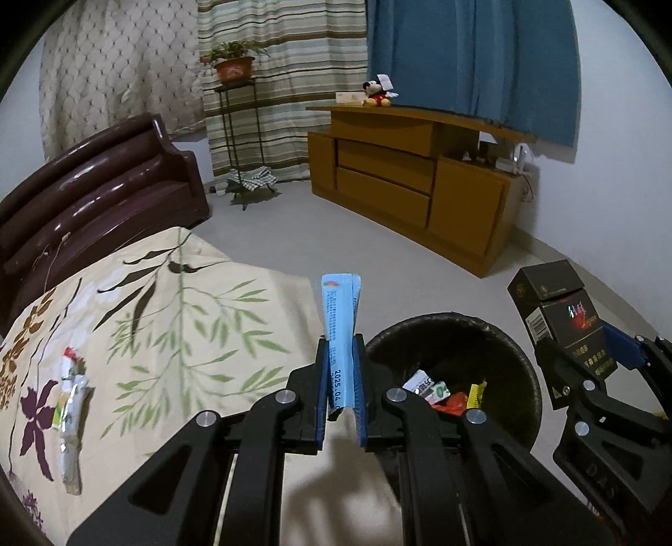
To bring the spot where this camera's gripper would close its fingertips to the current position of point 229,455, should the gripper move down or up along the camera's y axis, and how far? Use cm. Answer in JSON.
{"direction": "down", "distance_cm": 1.8}

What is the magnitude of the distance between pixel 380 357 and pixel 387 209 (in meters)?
1.185

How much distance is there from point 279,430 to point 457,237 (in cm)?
121.5

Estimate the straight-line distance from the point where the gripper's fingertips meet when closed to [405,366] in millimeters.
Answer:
266

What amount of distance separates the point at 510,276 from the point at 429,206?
56.4cm

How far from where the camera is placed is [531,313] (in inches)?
4.78

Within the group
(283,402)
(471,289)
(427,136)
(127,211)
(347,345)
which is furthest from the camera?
(127,211)

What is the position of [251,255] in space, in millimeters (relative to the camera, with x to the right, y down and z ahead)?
(-477, -147, 1327)

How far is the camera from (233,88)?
131.9 cm

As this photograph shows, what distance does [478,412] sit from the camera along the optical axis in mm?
66

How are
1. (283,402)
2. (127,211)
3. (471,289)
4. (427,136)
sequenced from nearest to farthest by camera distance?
1. (283,402)
2. (427,136)
3. (471,289)
4. (127,211)

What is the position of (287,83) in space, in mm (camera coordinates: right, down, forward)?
(-408, -1557, 1544)

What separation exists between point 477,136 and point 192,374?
1515 mm

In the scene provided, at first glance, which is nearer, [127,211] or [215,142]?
[127,211]

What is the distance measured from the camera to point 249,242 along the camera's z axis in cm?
142.9

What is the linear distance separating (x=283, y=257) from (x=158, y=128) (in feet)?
5.383

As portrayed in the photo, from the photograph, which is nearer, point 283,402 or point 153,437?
point 283,402

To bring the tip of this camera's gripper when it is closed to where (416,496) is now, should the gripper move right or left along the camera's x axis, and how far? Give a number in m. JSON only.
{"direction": "right", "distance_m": 0.017}

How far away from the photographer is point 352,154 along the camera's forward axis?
136.0cm

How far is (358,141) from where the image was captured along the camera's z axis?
126.8cm

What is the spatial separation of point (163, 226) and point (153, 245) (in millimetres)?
1386

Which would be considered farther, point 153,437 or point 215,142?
point 215,142

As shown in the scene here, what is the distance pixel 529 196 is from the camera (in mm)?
1040

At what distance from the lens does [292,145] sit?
6.232 ft

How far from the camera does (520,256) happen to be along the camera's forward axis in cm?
124.8

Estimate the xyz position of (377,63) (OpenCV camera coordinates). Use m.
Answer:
(0.259, -1.522, 1.294)

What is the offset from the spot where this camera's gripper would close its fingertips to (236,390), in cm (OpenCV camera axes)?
(-7.0, 3.8, 2.3)
